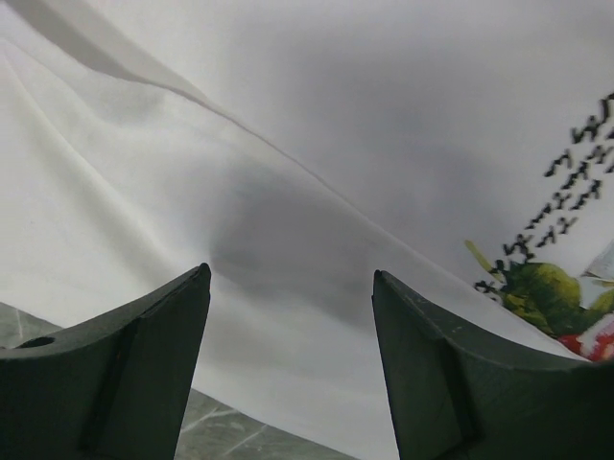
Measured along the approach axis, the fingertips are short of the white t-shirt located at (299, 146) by 3.2 cm.
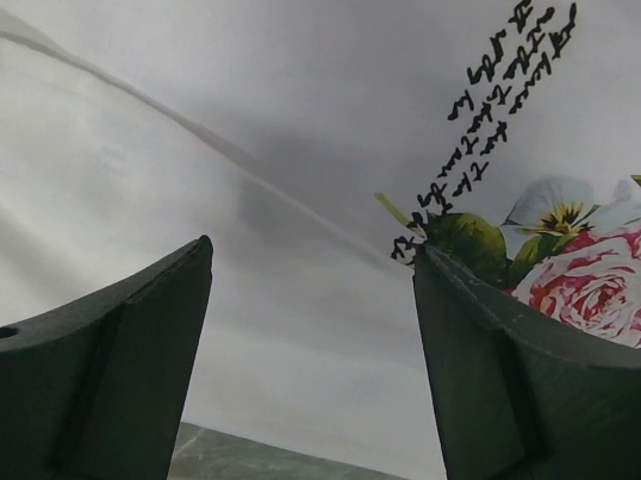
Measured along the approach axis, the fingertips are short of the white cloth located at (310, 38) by 5.2 cm.
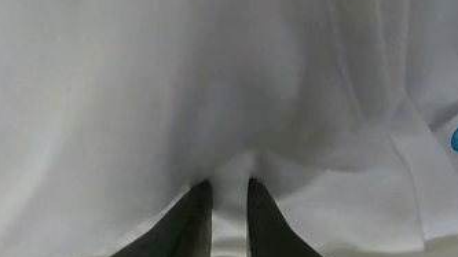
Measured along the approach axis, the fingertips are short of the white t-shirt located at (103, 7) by 0.9 cm.
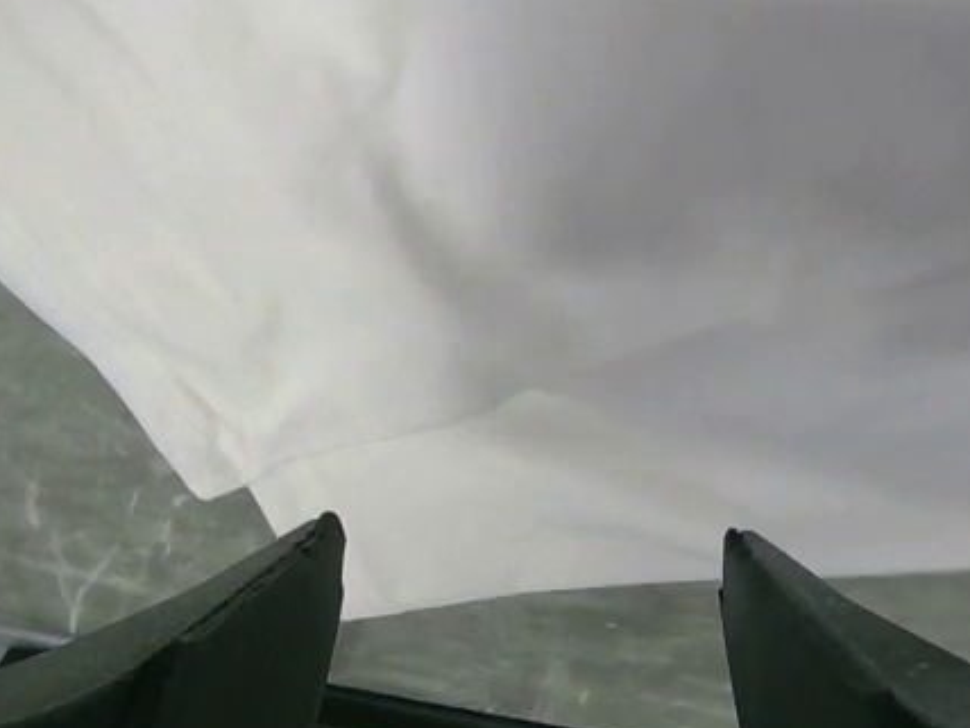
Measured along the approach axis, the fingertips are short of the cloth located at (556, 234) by 5.9 cm.
